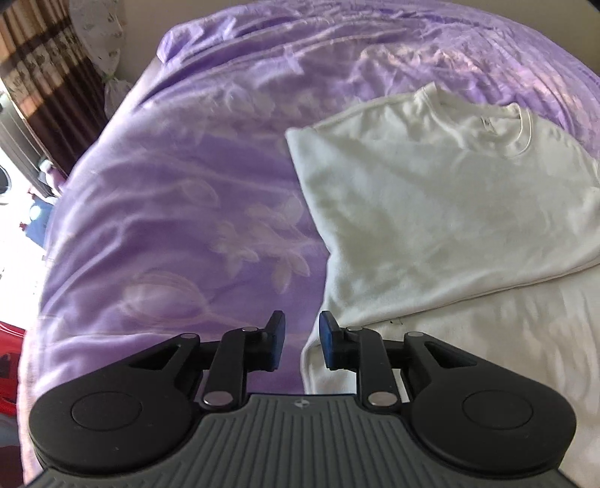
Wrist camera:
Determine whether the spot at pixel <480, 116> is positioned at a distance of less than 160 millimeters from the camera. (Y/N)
N

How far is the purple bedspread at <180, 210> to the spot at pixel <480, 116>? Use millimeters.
roughly 398 millimeters

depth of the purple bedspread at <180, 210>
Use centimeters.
roughly 24.1 centimeters

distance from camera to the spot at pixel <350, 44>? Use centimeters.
roughly 38.8 centimeters

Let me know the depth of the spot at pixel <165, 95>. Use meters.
roughly 0.326 meters

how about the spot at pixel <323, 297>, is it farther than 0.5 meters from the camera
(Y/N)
N

